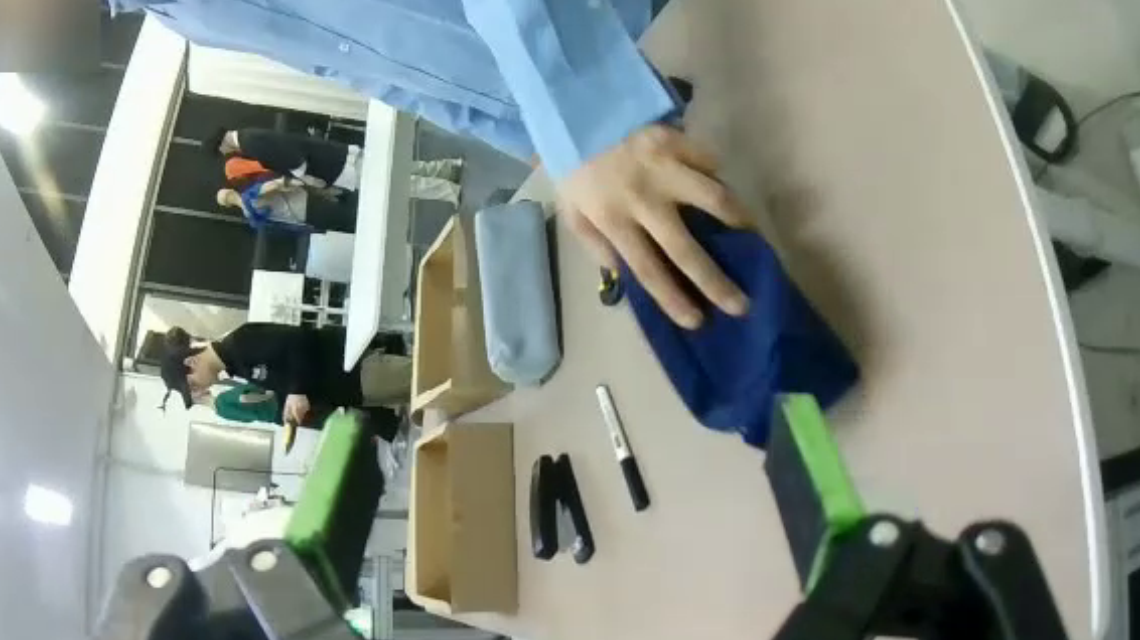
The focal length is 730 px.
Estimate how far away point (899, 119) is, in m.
0.389
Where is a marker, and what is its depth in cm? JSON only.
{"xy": [627, 463], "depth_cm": 61.1}
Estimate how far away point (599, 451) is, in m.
0.676
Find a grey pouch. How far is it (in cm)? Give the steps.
Position in the image: (512, 238)
Endpoints: (507, 203), (527, 385)
Size in the image = sqrt((527 - 507)**2 + (385 - 203)**2) = 183 px
Actual size ~ 21.7 cm
Distance = focal length * actual size / size in the image = 730 * 21.7 / 183 = 86.6 cm
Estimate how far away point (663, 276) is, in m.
0.460
